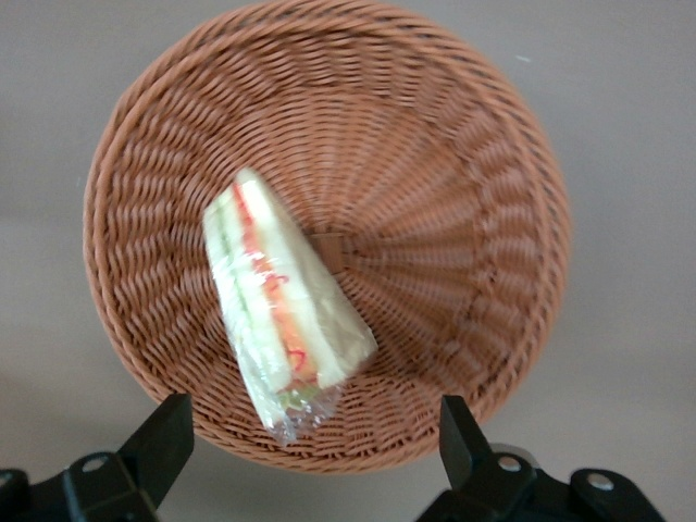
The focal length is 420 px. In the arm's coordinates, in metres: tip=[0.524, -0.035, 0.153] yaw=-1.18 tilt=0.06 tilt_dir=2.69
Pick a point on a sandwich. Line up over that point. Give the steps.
Sandwich: at (282, 317)
Spot straight below the gripper: (327, 366)
Offset right in the picture ≈ -0.022 m
Offset up in the picture ≈ 0.019 m
Picture right, in the arm's axes = (cos(yaw), sin(yaw)) = (cos(-1.18), sin(-1.18)) = (0.381, -0.925)
Picture up, in the arm's axes = (-sin(yaw), cos(yaw)) = (0.925, 0.381)
Move = offset right × picture right + offset up × picture up = -0.022 × (0.381, -0.925) + 0.019 × (0.925, 0.381) = (0.009, 0.028) m
New position = tip + move = (0.524, -0.035) + (0.009, 0.028) = (0.533, -0.007) m
Distance to move = √(0.009² + 0.028²) = 0.029 m
Lined up already (within 0.02 m)? 0.029 ≥ 0.02, so no
